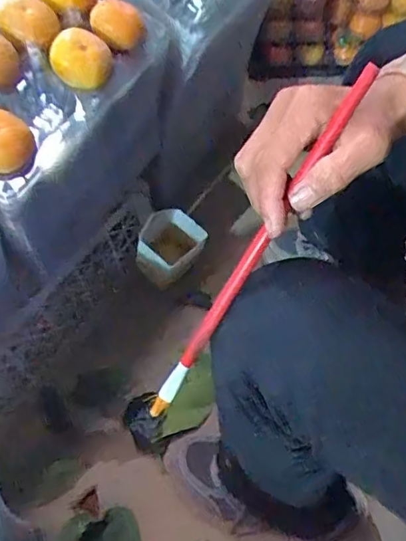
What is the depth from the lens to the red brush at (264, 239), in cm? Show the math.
Edges: (374, 63), (153, 415)
True size across the view ≈ 26.6 cm
Apparent size = sqrt((374 - 153)^2 + (415 - 63)^2) = 416 px
Focal length ≈ 530 px
Depth = focal length * true size / apparent size = 530 * 26.6 / 416 = 33.9 cm
